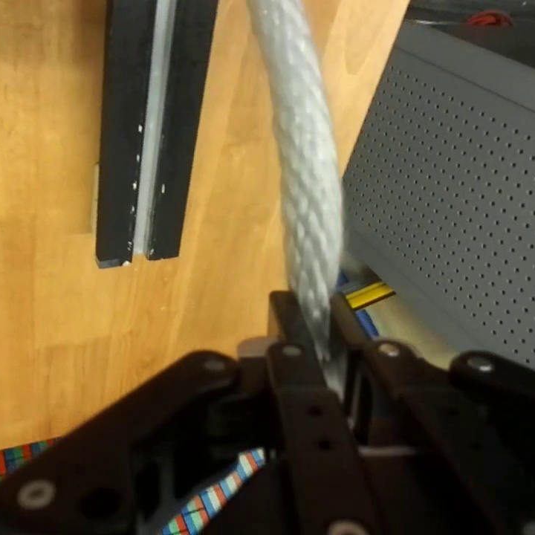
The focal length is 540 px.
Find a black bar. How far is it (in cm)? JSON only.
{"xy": [129, 23], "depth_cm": 32.3}
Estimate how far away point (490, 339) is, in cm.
101.4
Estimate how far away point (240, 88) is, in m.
0.45
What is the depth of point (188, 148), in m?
0.39
